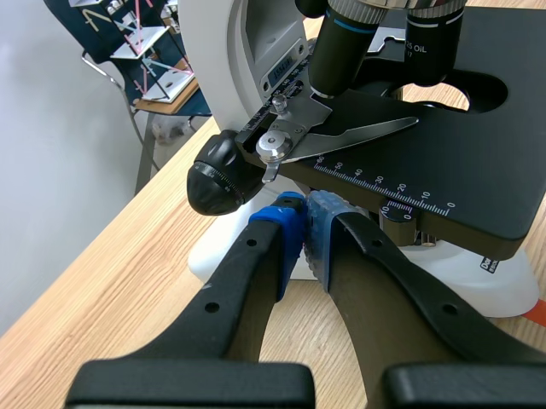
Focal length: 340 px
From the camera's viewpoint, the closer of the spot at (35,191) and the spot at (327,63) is the spot at (327,63).
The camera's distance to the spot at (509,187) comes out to 124 mm.
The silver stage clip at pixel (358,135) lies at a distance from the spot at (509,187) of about 64 mm.
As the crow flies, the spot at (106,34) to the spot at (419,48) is 1211 mm.
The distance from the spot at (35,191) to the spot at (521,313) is 1343 mm.
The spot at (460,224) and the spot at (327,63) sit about 83 mm from each other.
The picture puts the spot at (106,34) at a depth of 1065 mm.
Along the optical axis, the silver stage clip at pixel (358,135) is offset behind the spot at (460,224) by 33 mm.
